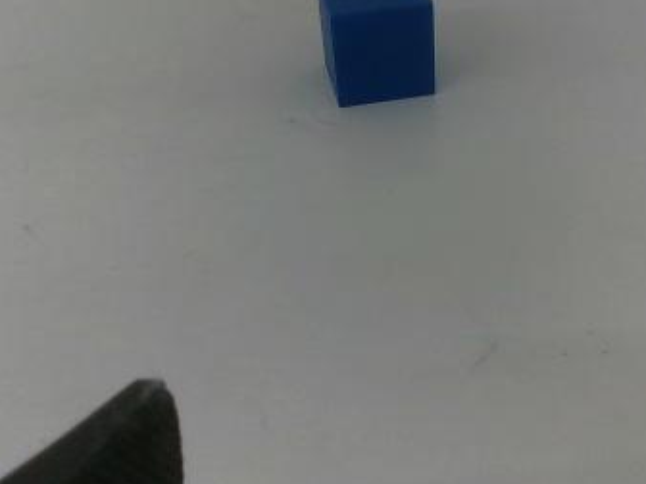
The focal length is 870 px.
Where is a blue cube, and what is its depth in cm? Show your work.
Location: (379, 37)
Edges: (323, 42), (433, 28)
Size in pixels = √((433 − 323)² + (42 − 28)²) = 111 px
Actual size ≈ 5.5 cm
Distance = focal length × actual size / size in pixels = 870 × 5.5 / 111 = 43.1 cm
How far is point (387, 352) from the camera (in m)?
0.309
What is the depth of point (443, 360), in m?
0.305
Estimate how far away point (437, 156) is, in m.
0.408
